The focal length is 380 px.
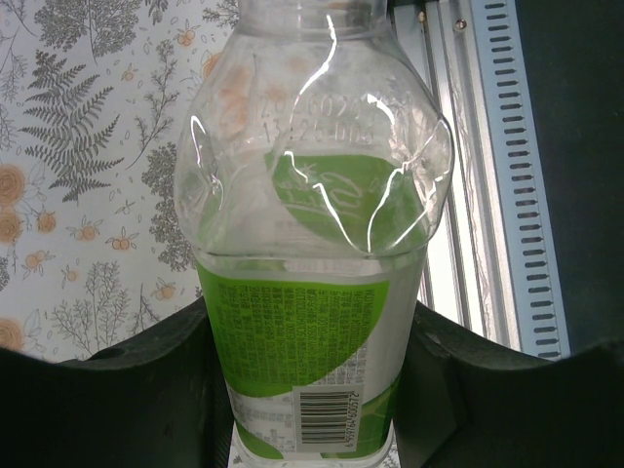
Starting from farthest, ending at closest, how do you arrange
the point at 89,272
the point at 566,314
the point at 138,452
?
the point at 89,272 → the point at 566,314 → the point at 138,452

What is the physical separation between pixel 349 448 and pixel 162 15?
16.26 inches

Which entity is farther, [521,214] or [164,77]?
[164,77]

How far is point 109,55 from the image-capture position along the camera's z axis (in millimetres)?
372

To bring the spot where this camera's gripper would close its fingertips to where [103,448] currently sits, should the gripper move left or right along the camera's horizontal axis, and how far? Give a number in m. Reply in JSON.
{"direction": "left", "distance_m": 0.033}

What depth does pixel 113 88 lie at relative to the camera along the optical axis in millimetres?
369

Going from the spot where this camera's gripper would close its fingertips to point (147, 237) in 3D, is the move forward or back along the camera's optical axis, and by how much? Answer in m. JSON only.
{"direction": "forward", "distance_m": 0.205}

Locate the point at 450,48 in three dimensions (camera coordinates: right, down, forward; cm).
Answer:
(13.3, -17.4, 35.3)

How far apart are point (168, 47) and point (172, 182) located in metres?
0.135

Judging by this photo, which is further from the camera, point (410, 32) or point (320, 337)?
point (410, 32)

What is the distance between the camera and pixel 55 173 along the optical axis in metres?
0.365

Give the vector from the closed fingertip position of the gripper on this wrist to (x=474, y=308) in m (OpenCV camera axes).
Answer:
(0.144, 0.046, 0.183)

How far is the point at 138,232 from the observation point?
13.96 inches

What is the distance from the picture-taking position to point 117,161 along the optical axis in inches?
14.25

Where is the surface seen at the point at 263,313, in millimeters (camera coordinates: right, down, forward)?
(-9, 16, 79)

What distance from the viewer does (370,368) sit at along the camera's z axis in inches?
3.52

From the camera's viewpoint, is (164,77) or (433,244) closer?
(433,244)

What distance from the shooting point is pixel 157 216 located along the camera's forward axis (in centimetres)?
35.5

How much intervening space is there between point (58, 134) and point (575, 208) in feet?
1.597

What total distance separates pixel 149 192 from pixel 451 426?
1.141 ft

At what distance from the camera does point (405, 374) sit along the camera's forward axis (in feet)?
0.327

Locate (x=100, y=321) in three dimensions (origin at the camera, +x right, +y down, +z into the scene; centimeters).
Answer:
(-19.1, 8.0, 35.0)

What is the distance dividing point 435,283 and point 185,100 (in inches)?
11.29

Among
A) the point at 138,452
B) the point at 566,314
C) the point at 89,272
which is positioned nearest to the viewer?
the point at 138,452

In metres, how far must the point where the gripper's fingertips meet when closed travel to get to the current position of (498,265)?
0.249

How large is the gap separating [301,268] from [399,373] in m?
0.049

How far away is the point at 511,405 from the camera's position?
4.9 centimetres
